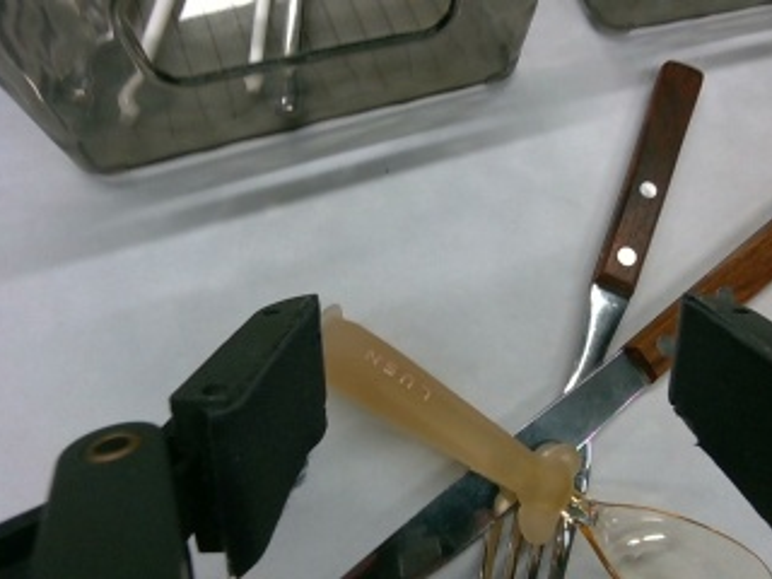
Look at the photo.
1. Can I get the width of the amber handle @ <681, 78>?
1.4 cm
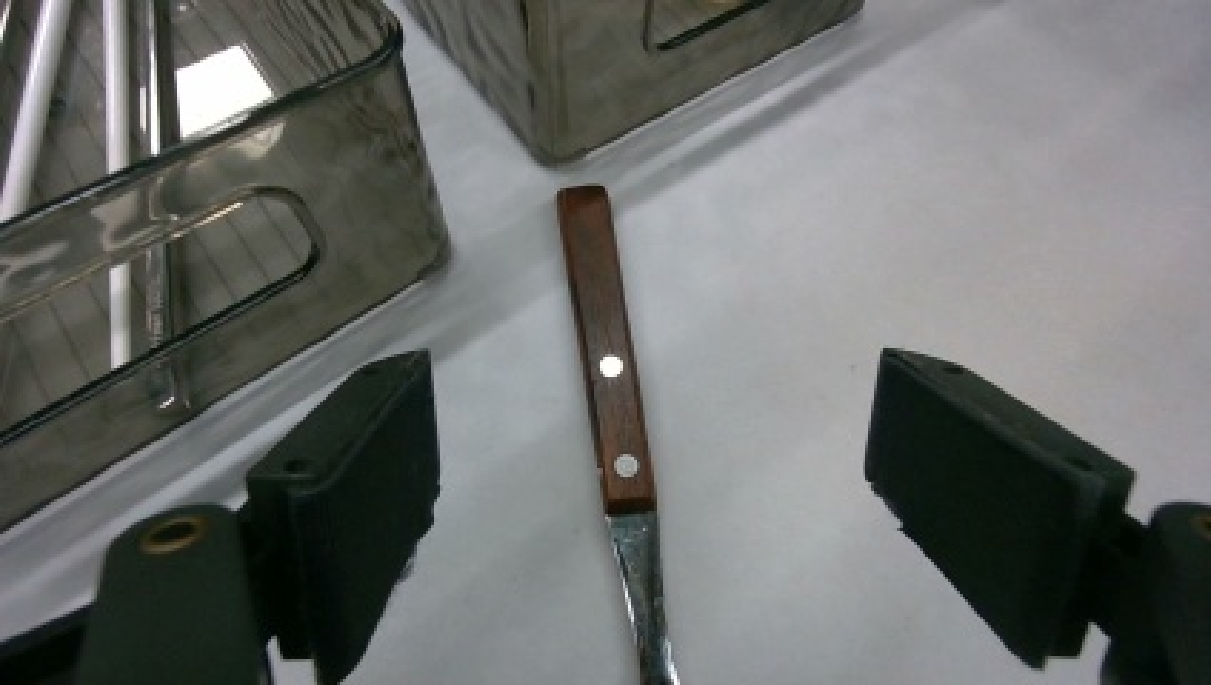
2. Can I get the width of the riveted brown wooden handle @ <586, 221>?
1.4 cm
